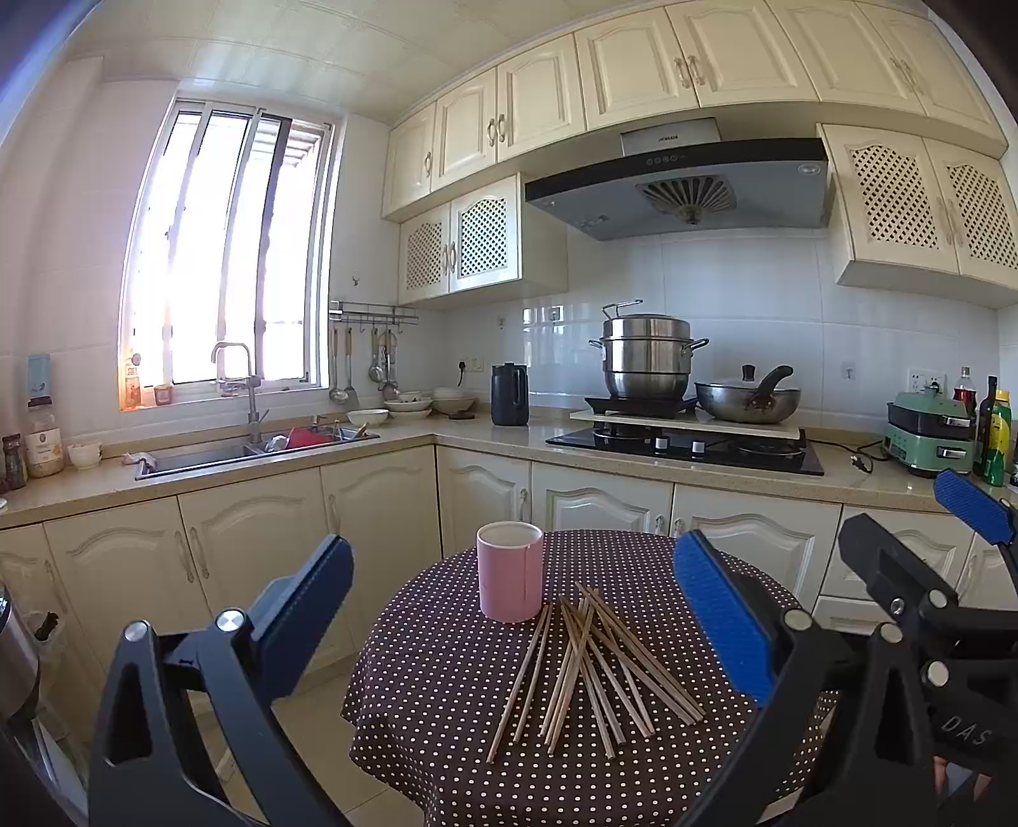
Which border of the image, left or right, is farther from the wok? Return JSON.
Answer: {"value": "left"}
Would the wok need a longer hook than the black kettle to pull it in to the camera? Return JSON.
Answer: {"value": "no"}
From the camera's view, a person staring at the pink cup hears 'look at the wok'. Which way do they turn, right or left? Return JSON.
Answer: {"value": "right"}
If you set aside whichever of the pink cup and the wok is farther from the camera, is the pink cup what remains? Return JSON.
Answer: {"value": "yes"}
